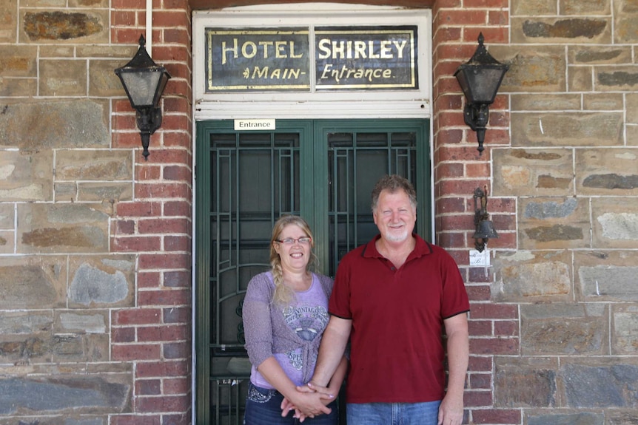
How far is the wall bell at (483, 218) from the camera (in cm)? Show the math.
Opposite edges: (474, 189), (486, 244)
Actual span ≈ 29.8 cm
Span in the image = √((486 − 474)² + (244 − 189)²) = 56 px
Focal length ≈ 660 px
Distance from the camera = focal length × actual span / span in the image = 660 × 29.8 / 56 = 351.2 cm
